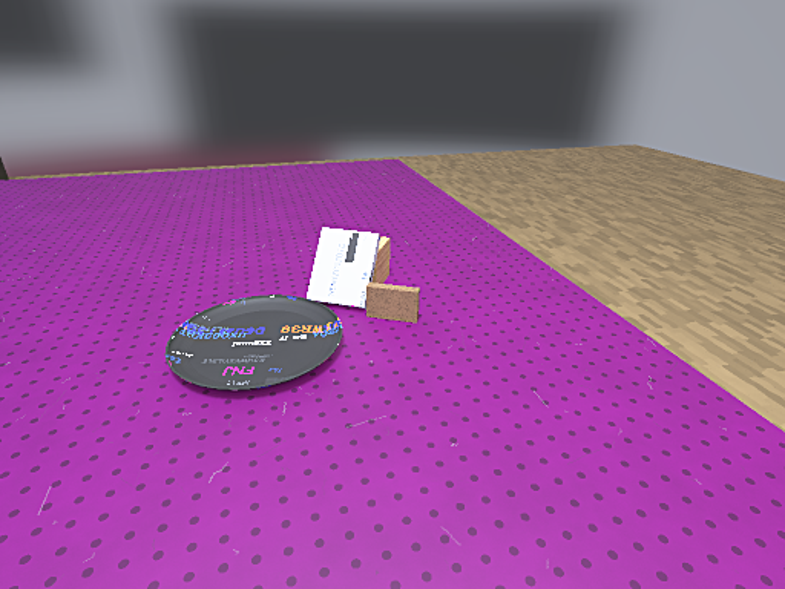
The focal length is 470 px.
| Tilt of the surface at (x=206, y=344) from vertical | 90 degrees |
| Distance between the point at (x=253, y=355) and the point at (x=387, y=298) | 154 millimeters |
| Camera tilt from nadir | 62 degrees |
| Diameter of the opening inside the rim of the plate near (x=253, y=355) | 170 millimeters |
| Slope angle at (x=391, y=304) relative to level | 90 degrees |
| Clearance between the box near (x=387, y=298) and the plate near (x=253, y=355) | 37 millimeters |
